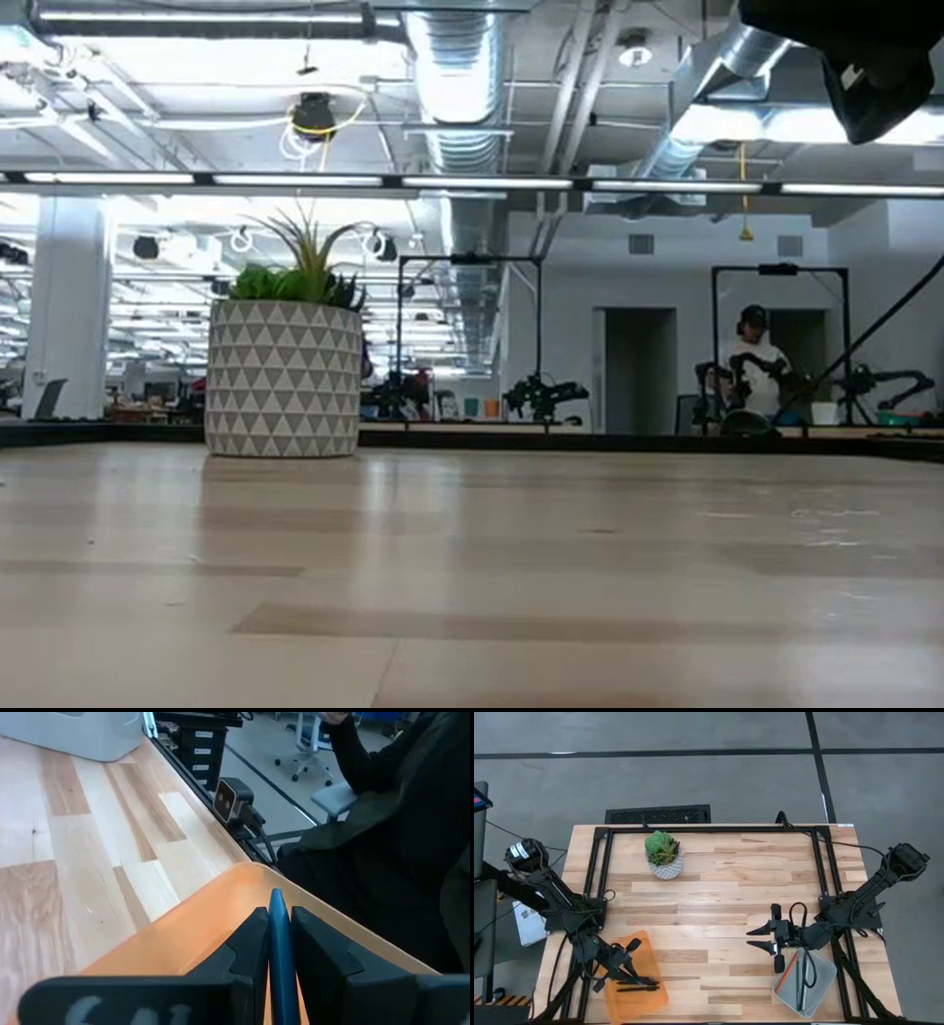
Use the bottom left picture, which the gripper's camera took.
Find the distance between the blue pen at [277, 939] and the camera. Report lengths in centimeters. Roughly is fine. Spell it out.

Nine centimetres

